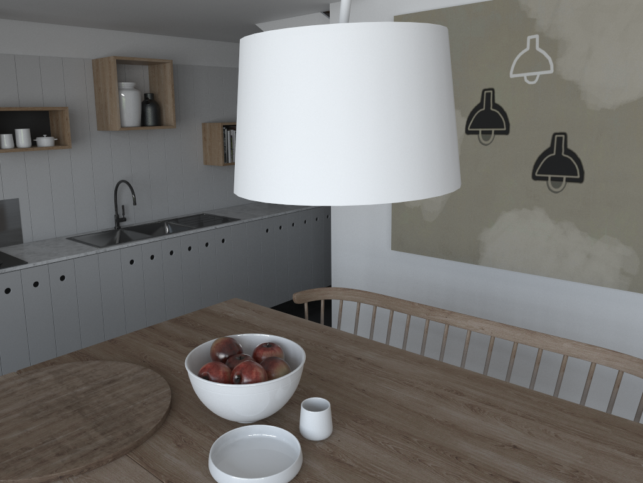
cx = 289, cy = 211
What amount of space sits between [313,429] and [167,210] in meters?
3.28

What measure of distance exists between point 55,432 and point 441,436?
0.96m

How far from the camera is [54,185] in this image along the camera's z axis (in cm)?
372

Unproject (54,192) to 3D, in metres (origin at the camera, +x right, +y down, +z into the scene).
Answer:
(-1.58, -0.13, 3.73)

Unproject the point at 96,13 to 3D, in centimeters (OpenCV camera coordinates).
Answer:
(-115, -117, 329)

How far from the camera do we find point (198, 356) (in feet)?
4.98

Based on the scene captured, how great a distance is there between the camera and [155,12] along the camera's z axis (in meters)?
3.31

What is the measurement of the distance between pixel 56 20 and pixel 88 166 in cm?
97

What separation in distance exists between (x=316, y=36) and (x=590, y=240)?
1932 mm

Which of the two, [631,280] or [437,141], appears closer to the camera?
[437,141]

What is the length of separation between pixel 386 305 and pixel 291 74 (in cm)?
149

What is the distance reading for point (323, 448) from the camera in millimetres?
1323

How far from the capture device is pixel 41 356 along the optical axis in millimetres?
3196

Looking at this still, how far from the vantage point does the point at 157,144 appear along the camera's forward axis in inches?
168

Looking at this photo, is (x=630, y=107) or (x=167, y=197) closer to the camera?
(x=630, y=107)

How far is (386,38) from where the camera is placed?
89 centimetres

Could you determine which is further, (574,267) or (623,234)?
(574,267)

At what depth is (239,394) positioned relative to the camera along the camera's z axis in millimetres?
1310

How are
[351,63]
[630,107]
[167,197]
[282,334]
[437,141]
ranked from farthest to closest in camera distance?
[167,197], [630,107], [282,334], [437,141], [351,63]

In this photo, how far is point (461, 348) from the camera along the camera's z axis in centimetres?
288

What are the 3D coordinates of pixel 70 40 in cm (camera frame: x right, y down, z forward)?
(-147, -114, 371)

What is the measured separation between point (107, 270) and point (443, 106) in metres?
2.90

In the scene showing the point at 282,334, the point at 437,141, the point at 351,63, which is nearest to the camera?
the point at 351,63
